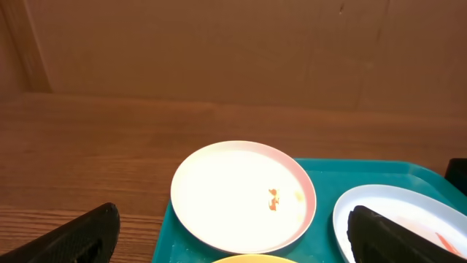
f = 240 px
How far apart are the fingertips and the white plate at (x=241, y=193)?
Answer:
23.7 cm
State the lateral offset of the cyan plate at (x=398, y=207) with respect to the gripper tips.
Answer:
Right: 22.5 cm
Going 20 cm along the direction the fingers point: short of the cyan plate at (x=398, y=207) still?
Answer:
No
